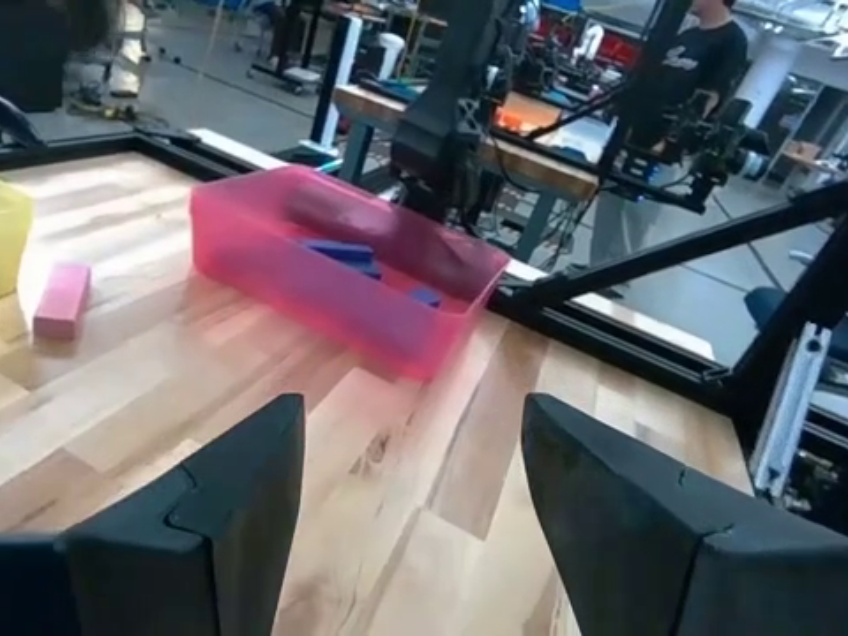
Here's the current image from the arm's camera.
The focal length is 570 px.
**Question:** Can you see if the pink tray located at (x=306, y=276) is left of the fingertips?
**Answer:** yes

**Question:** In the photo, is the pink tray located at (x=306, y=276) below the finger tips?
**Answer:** no

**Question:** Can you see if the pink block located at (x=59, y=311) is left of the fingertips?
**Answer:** yes

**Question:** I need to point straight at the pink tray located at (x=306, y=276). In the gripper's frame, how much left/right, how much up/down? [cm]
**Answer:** 5.9cm left, 6.3cm down

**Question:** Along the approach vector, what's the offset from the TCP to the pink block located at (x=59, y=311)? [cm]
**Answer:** ~25.6cm

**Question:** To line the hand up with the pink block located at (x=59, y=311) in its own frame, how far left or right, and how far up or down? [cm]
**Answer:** 21.4cm left, 6.5cm down

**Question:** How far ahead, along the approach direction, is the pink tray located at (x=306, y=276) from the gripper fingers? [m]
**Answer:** ~0.337m

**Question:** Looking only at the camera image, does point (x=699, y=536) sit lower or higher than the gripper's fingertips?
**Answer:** lower

